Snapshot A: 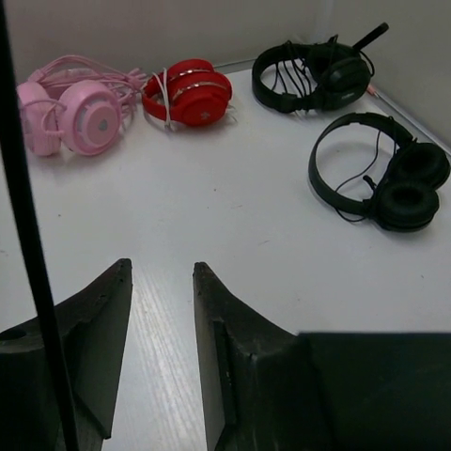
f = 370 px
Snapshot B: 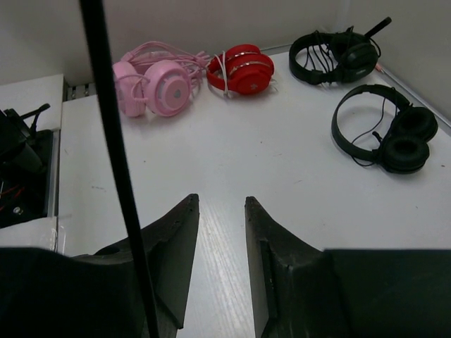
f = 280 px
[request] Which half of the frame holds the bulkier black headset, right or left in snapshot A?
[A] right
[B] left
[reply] A
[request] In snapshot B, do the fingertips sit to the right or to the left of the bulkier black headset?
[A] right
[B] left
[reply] B
